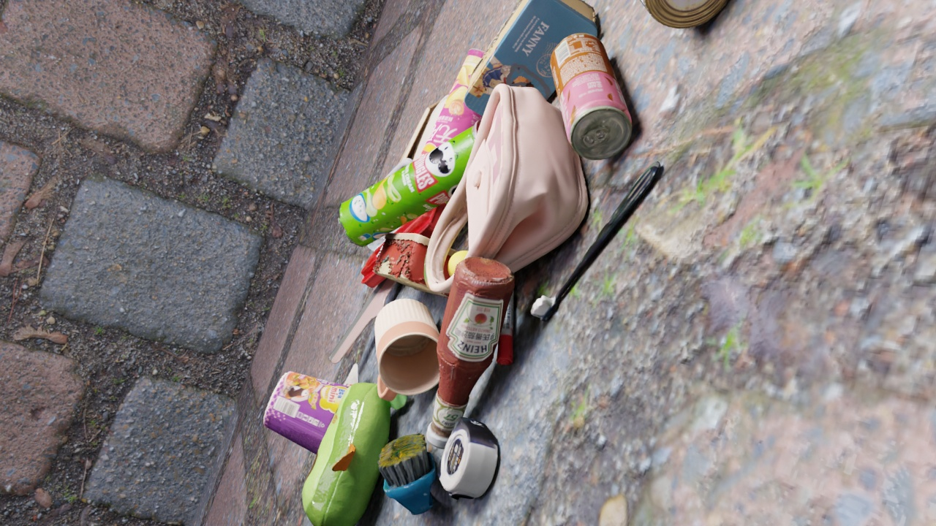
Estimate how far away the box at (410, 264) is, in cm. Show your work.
Opposite edges: (389, 234), (445, 294)
Physical size parallel to the image plane: about 11.0 cm
Size in pixels = sqrt((445 - 389)^2 + (294 - 234)^2) = 82 px
Focal length: about 670 px
Distance from the camera = focal length * physical size / size in pixels = 670 * 11.0 / 82 = 89.9 cm
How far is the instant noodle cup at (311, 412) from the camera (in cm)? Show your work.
Opposite edges: (345, 384), (312, 453)
Physical size parallel to the image plane: about 10.9 cm
Size in pixels = sqrt((345 - 312)^2 + (453 - 384)^2) = 76 px
Distance from the camera = focal length * physical size / size in pixels = 670 * 10.9 / 76 = 96.1 cm
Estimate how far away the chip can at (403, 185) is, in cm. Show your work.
Opposite edges: (338, 220), (473, 143)
Physical size parallel to the image plane: about 20.4 cm
Size in pixels = sqrt((473 - 338)^2 + (220 - 143)^2) = 155 px
Distance from the camera = focal length * physical size / size in pixels = 670 * 20.4 / 155 = 88.2 cm
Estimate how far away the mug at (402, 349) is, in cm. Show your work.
Opposite edges: (404, 298), (410, 395)
Physical size parallel to the image plane: about 12.2 cm
Size in pixels = sqrt((410 - 404)^2 + (395 - 298)^2) = 97 px
Distance from the camera = focal length * physical size / size in pixels = 670 * 12.2 / 97 = 84.3 cm
